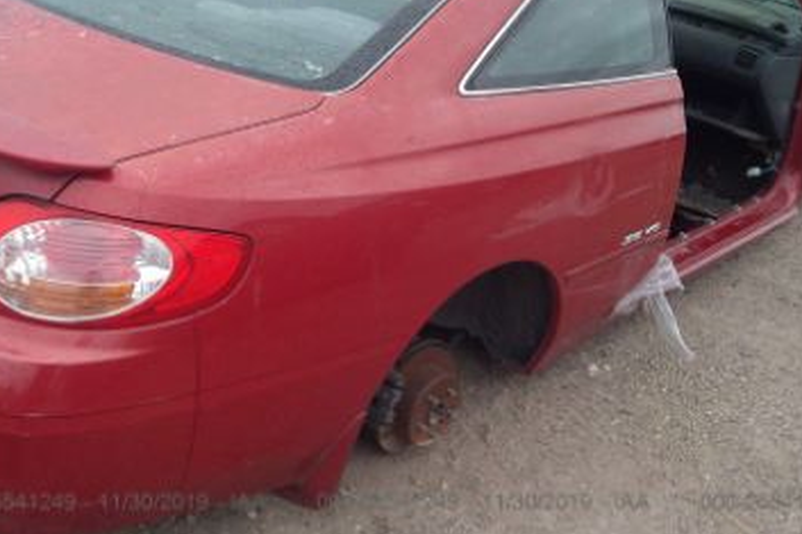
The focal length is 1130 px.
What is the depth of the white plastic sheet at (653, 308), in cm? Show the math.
Edge pixels: (615, 305), (694, 356)
True size ≈ 29.3 cm
Size in the image = √((694 − 615)² + (356 − 305)²) = 94 px
Depth = focal length × true size ÷ size in the image = 1130 × 29.3 ÷ 94 = 352.2 cm
